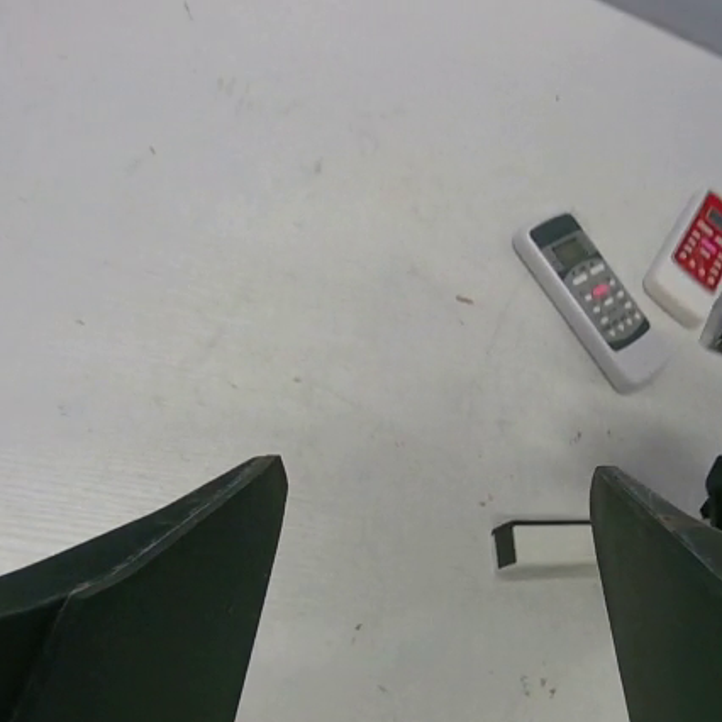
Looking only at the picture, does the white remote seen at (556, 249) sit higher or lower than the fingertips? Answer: higher
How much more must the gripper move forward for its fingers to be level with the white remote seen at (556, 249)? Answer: 0.285 m
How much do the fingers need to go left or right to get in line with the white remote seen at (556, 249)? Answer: right: 0.068 m
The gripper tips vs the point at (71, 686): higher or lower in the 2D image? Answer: higher
